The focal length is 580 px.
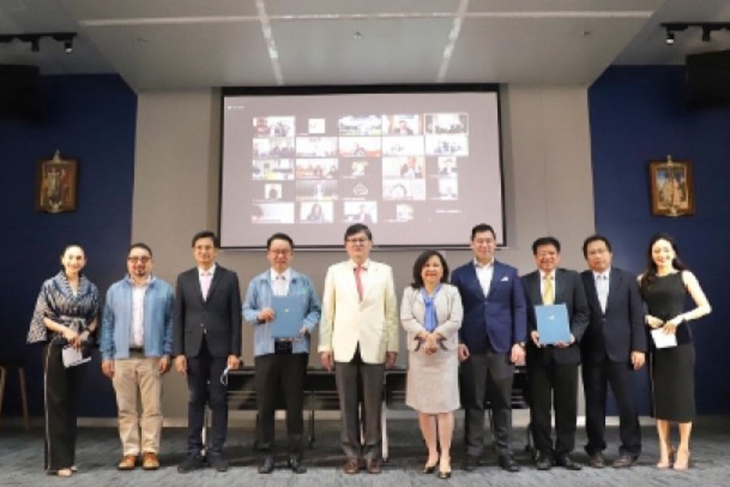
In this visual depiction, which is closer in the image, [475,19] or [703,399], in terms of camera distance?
[475,19]

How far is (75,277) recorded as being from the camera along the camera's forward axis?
386cm

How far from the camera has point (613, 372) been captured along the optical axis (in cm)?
383

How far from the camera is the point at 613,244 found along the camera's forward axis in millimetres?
6004

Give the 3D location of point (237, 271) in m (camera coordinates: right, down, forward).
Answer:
(-1.28, 0.28, 5.82)

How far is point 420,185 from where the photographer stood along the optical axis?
5.77 metres

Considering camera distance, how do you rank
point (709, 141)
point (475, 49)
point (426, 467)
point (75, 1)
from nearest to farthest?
point (426, 467) < point (75, 1) < point (475, 49) < point (709, 141)

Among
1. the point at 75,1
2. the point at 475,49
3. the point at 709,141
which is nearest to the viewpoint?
the point at 75,1

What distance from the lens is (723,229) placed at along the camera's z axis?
236 inches

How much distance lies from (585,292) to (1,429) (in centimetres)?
538

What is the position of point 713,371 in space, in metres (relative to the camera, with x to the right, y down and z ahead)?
(3.50, 1.28, 5.86)

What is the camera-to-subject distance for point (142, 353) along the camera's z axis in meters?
3.92

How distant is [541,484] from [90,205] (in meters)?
5.09

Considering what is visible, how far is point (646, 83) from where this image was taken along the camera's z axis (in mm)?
6219

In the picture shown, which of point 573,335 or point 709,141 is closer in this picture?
point 573,335

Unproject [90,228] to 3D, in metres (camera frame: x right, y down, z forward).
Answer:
(-2.86, -0.16, 6.07)

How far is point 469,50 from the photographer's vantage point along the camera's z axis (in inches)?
206

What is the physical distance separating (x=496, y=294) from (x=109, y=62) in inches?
167

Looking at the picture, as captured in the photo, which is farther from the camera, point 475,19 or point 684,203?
point 684,203

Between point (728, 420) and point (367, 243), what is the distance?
14.5ft

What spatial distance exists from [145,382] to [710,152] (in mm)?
5865

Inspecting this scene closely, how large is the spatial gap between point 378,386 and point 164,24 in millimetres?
3346

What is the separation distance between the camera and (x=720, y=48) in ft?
19.7
